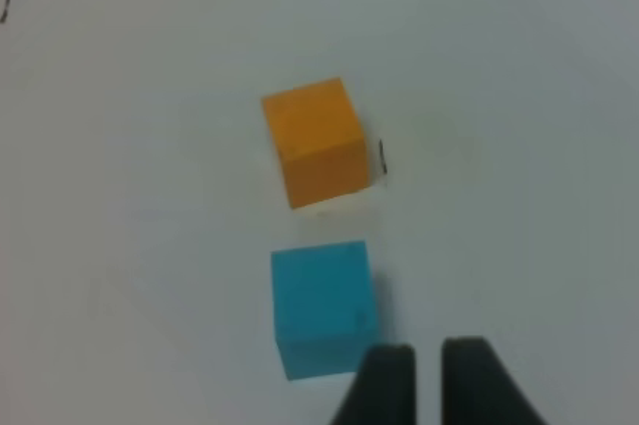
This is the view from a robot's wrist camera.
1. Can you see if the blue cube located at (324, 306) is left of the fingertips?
yes
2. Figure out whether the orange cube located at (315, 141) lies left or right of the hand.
left
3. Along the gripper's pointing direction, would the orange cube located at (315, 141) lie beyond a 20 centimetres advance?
yes
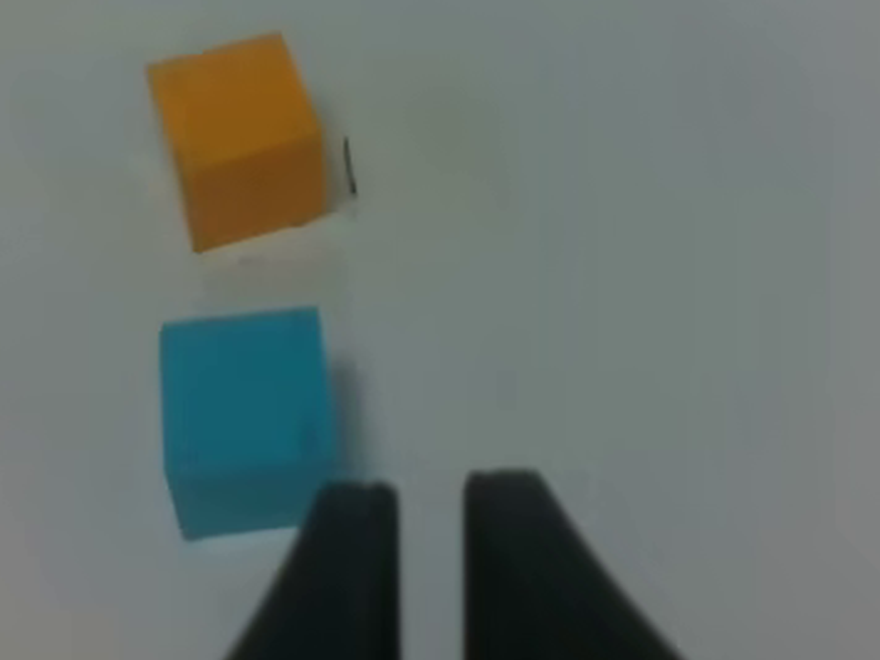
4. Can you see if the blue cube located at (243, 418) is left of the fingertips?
yes
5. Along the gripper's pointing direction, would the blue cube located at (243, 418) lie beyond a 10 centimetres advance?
yes
